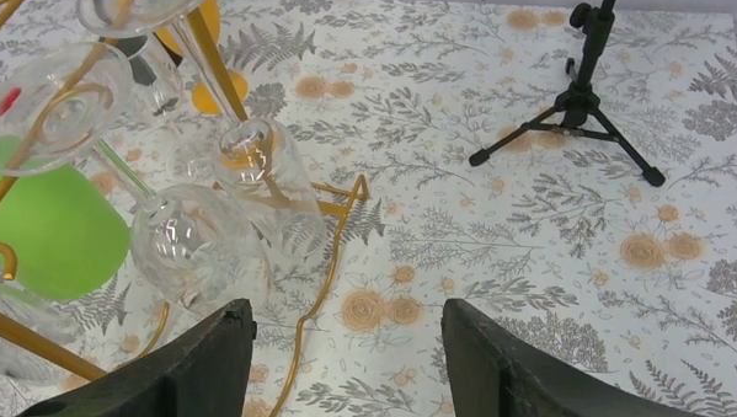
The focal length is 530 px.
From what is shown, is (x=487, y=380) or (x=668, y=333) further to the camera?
(x=668, y=333)

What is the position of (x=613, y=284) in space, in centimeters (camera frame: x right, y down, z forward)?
(23.4, 7.3, 51.1)

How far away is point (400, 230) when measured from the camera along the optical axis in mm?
566

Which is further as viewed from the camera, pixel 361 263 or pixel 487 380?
pixel 361 263

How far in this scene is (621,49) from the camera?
0.677 meters

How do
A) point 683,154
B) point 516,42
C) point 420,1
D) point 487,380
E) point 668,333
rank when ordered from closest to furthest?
point 487,380 → point 668,333 → point 683,154 → point 516,42 → point 420,1

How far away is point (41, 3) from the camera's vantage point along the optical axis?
0.857m

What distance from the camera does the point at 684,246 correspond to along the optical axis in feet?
1.724

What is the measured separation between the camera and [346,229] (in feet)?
1.876

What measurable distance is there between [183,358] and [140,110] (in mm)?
680

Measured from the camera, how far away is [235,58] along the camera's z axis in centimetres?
73.8

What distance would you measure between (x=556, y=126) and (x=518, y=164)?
5.6cm

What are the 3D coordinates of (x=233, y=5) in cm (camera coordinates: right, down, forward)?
(-20.1, -29.9, 80.1)

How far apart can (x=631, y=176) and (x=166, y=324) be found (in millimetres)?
510

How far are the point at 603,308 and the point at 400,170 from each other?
25.3 centimetres

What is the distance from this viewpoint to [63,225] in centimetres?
32.6

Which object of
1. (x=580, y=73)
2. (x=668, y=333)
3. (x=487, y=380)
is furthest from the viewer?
(x=580, y=73)

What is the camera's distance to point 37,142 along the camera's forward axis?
20.9cm

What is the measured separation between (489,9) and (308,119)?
0.295m

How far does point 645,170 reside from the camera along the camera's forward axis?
561mm

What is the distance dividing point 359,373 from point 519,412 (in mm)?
421

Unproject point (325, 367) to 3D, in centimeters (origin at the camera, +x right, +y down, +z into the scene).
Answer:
(-4.1, 15.0, 49.1)

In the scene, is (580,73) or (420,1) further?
(420,1)
